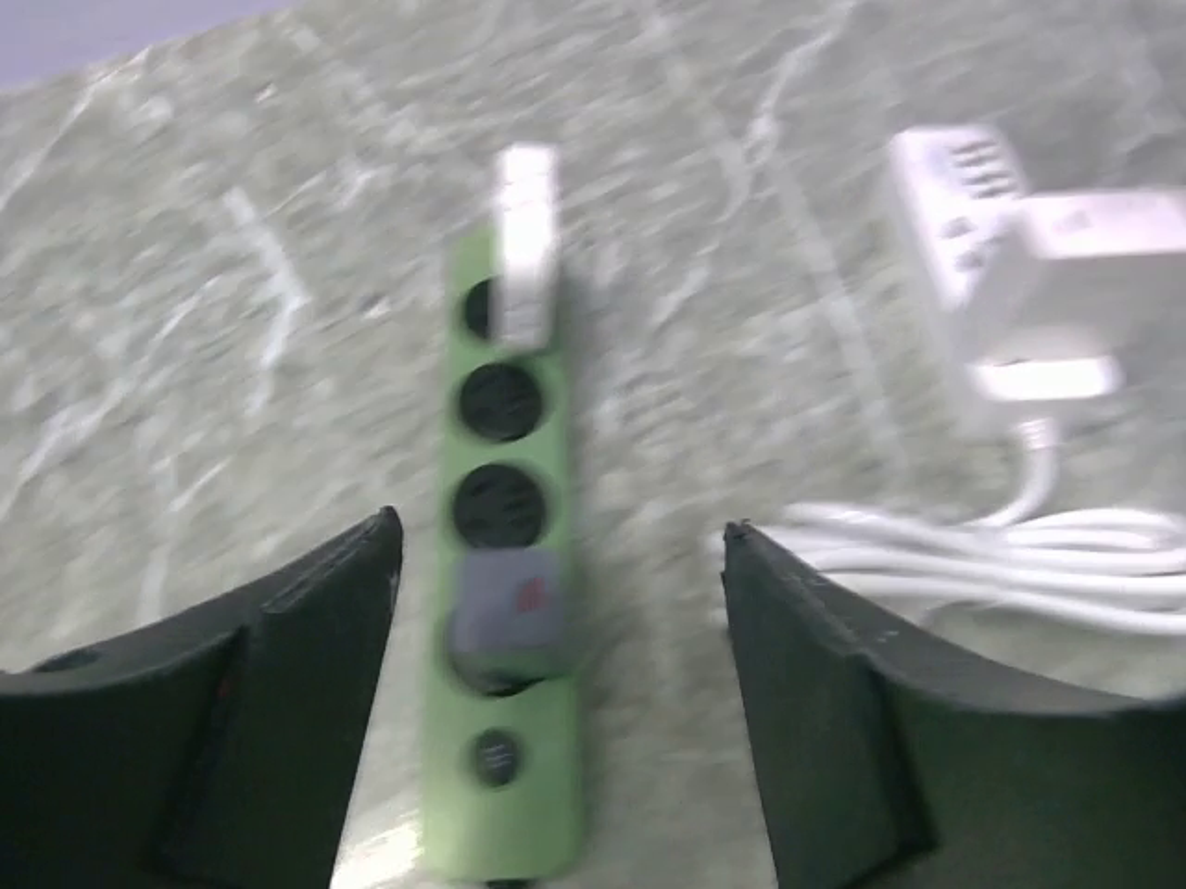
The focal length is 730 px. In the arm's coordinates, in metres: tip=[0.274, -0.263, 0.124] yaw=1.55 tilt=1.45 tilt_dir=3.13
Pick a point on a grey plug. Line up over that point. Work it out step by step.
Grey plug: pixel (504, 613)
Spot straight below the gripper: (571, 621)
Offset right in the image ≈ -0.018 m
Offset up in the image ≈ 0.001 m
Image right, in the arm's axes = (cos(yaw), sin(yaw)) = (cos(1.55), sin(1.55)) = (0.021, 1.000)
Image up, in the arm's axes = (-sin(yaw), cos(yaw)) = (-1.000, 0.021)
Move = offset right * image right + offset up * image up = -0.018 * (0.021, 1.000) + 0.001 * (-1.000, 0.021) = (-0.001, -0.018) m
New position = tip + move = (0.274, -0.263) + (-0.001, -0.018) = (0.273, -0.281) m
Length of the move = sqrt((-0.001)^2 + (-0.018)^2) = 0.018 m
Already lined up (within 0.02 m)? 0.018 < 0.02, so yes
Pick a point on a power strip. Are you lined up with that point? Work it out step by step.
Power strip: pixel (503, 743)
Spot straight below the gripper: (571, 621)
Offset right in the image ≈ -0.020 m
Offset up in the image ≈ -0.025 m
Image right, in the arm's axes = (cos(yaw), sin(yaw)) = (cos(1.55), sin(1.55)) = (0.021, 1.000)
Image up, in the arm's axes = (-sin(yaw), cos(yaw)) = (-1.000, 0.021)
Move = offset right * image right + offset up * image up = -0.020 * (0.021, 1.000) + (-0.025) * (-1.000, 0.021) = (0.025, -0.021) m
New position = tip + move = (0.274, -0.263) + (0.025, -0.021) = (0.299, -0.284) m
Length of the move = sqrt(0.025^2 + (-0.021)^2) = 0.033 m
Lined up (within 0.02 m)? 0.033 >= 0.02, so no
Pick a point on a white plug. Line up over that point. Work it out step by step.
White plug: pixel (529, 243)
Spot straight below the gripper: (571, 621)
Offset right in the image ≈ -0.016 m
Offset up in the image ≈ 0.116 m
Image right, in the arm's axes = (cos(yaw), sin(yaw)) = (cos(1.55), sin(1.55)) = (0.021, 1.000)
Image up, in the arm's axes = (-sin(yaw), cos(yaw)) = (-1.000, 0.021)
Move = offset right * image right + offset up * image up = -0.016 * (0.021, 1.000) + 0.116 * (-1.000, 0.021) = (-0.116, -0.014) m
New position = tip + move = (0.274, -0.263) + (-0.116, -0.014) = (0.158, -0.277) m
Length of the move = sqrt((-0.116)^2 + (-0.014)^2) = 0.117 m
Already lined up (within 0.02 m)? 0.117 >= 0.02, so no
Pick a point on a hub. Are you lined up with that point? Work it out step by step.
Hub: pixel (1010, 260)
Spot straight below the gripper: (571, 621)
Offset right in the image ≈ 0.144 m
Offset up in the image ≈ 0.120 m
Image right, in the arm's axes = (cos(yaw), sin(yaw)) = (cos(1.55), sin(1.55)) = (0.021, 1.000)
Image up, in the arm's axes = (-sin(yaw), cos(yaw)) = (-1.000, 0.021)
Move = offset right * image right + offset up * image up = 0.144 * (0.021, 1.000) + 0.120 * (-1.000, 0.021) = (-0.117, 0.147) m
New position = tip + move = (0.274, -0.263) + (-0.117, 0.147) = (0.157, -0.116) m
Length of the move = sqrt((-0.117)^2 + 0.147^2) = 0.188 m
Lined up (within 0.02 m)? 0.188 >= 0.02, so no
